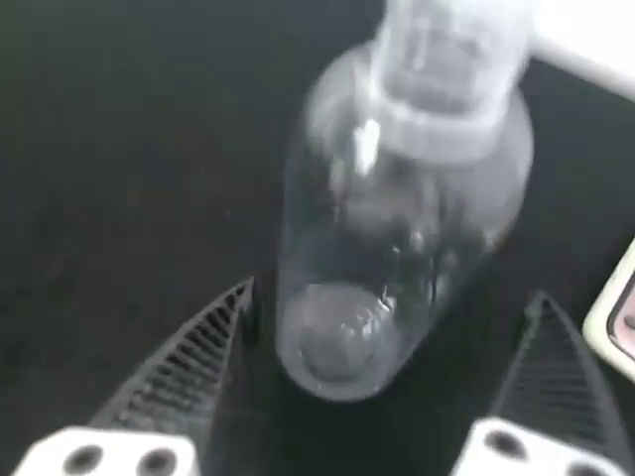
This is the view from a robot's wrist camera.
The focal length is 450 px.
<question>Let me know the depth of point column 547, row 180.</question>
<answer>7.2 in</answer>
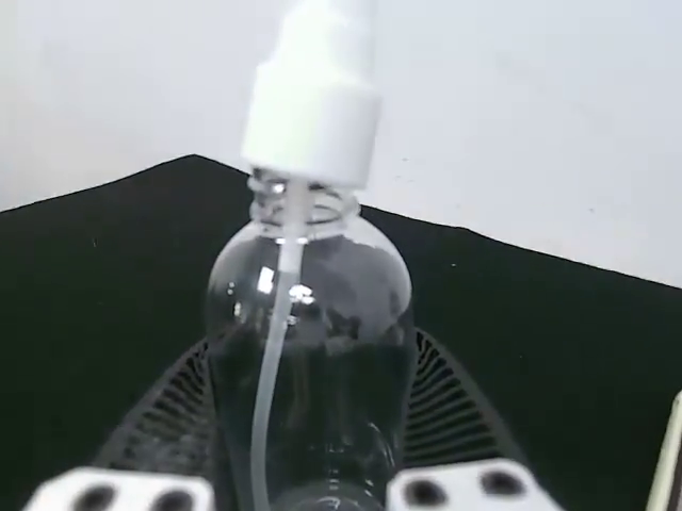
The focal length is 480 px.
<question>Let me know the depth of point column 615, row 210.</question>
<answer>11.0 in</answer>
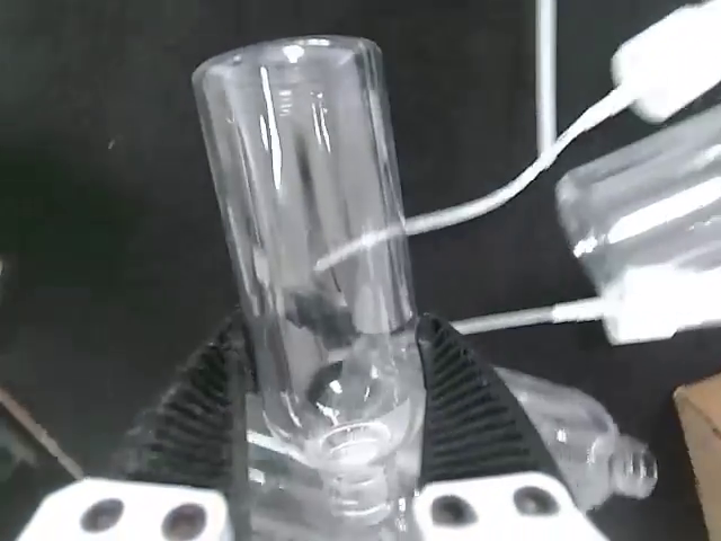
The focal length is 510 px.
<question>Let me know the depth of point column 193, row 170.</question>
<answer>6.4 in</answer>
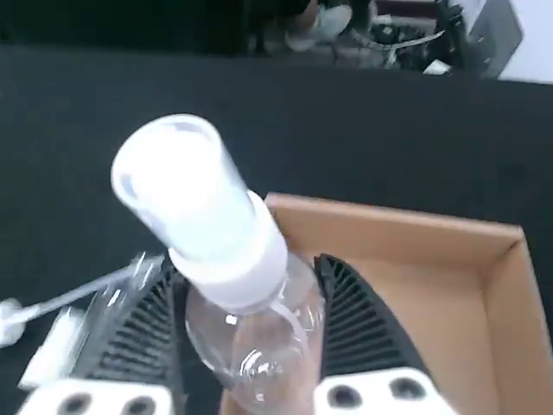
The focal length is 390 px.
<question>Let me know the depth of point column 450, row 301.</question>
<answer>10.2 in</answer>
